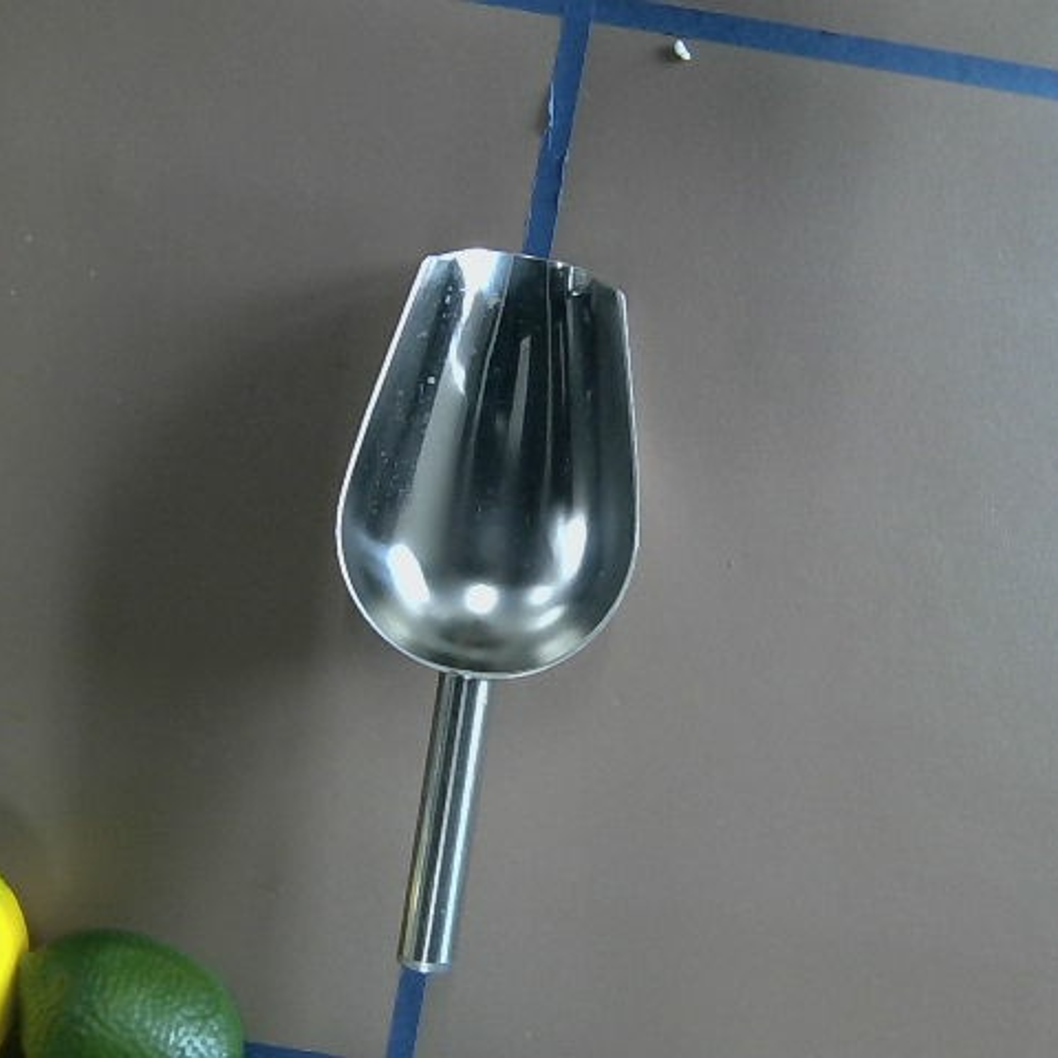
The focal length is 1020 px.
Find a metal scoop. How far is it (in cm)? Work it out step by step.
Pixel: (490, 497)
Edge pixels: (360, 610), (613, 610)
Apparent size = 613 − 360 = 253 px
Physical size ≈ 8.3 cm
Distance = focal length × physical size ÷ apparent size = 1020 × 8.3 ÷ 253 = 33.5 cm
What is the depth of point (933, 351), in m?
0.37
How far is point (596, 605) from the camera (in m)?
0.33
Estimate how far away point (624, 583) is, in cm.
33.6
